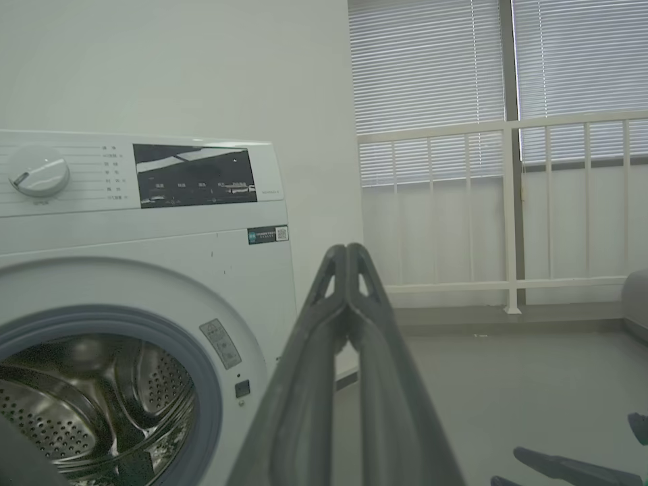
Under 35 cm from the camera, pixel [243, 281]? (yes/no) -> No
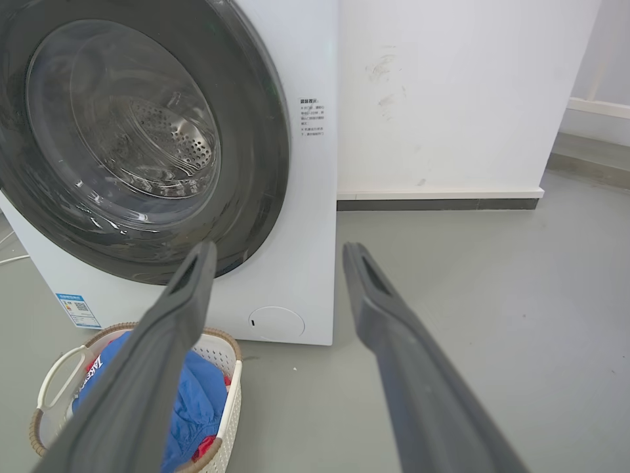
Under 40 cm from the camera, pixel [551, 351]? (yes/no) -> No
